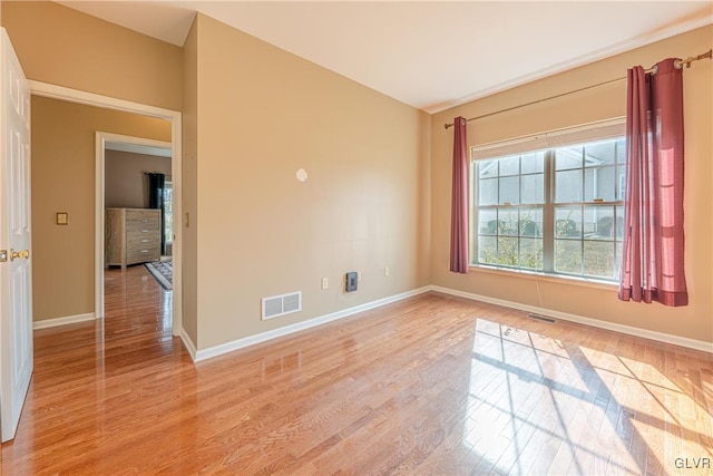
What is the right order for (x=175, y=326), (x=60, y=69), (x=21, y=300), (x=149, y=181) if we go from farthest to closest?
(x=149, y=181) → (x=175, y=326) → (x=60, y=69) → (x=21, y=300)

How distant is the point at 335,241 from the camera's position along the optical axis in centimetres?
342

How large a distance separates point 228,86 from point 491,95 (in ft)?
10.3

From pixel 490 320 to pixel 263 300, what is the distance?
2.46 m

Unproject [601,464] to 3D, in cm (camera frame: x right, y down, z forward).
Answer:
(115, 106, 143)

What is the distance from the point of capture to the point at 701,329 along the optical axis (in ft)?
8.64

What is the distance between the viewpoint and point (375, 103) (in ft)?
12.6

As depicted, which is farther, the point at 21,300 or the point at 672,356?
the point at 672,356

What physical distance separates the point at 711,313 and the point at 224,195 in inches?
168

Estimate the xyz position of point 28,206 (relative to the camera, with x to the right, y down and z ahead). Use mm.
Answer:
(-2293, -218, 2121)

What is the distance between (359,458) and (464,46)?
3311 mm

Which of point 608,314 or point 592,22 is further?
point 608,314

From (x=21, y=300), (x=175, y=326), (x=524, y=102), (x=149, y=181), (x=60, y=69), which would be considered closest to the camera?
(x=21, y=300)

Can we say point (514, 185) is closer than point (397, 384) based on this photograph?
No

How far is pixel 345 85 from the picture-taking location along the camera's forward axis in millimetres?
3459

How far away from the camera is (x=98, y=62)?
8.14 ft

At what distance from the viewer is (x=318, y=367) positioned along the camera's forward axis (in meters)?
2.36

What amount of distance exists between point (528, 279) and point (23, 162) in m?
4.70

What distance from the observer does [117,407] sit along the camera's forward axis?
6.01 ft

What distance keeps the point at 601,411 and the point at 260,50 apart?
3687 mm

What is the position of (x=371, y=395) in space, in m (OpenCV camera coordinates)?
(0.10, 1.03, 1.99)

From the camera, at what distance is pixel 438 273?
466 centimetres

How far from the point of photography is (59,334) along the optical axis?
2.89 metres
